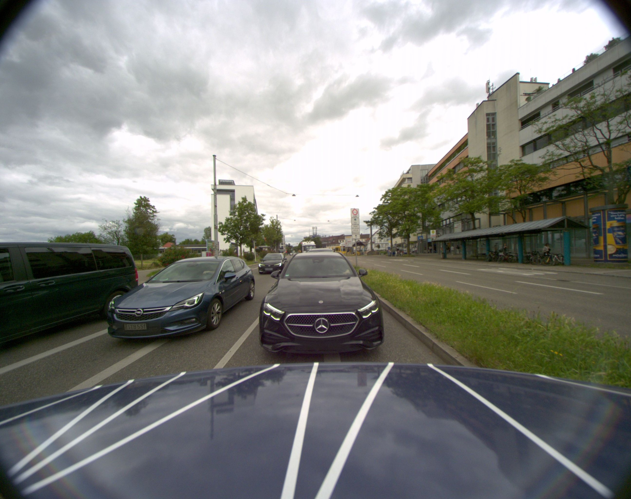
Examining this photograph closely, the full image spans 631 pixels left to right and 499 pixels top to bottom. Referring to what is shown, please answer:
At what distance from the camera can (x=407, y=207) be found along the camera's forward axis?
36451mm

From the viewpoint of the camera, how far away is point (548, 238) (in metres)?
26.1

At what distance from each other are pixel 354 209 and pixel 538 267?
15.5m

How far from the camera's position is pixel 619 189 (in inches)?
671

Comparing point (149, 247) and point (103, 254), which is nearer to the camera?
point (103, 254)

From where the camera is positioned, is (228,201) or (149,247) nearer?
(149,247)

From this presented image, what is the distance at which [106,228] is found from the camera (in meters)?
44.4

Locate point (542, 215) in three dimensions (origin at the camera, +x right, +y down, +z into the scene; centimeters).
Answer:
(2723, -435, 2668)

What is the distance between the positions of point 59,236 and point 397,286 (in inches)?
2128

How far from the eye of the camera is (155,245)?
53833mm

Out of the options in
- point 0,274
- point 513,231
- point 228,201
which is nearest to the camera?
point 0,274

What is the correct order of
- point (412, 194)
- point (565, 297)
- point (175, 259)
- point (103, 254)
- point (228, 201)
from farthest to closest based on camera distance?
point (228, 201) > point (412, 194) > point (175, 259) > point (565, 297) > point (103, 254)

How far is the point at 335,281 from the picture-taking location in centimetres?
521

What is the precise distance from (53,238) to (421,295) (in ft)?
184

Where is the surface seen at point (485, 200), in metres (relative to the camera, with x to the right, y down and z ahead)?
(18.76, -5.66, 24.63)

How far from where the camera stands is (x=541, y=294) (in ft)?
27.0

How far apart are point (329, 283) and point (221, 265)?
2962 millimetres

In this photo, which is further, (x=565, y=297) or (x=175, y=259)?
(x=175, y=259)

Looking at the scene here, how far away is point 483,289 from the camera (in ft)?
30.7

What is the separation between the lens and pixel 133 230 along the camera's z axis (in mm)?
45649

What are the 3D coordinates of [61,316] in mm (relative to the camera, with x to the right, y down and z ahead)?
(-4910, 1239, 4260)

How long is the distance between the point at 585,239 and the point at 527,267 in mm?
9342

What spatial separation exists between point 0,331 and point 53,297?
0.82 meters
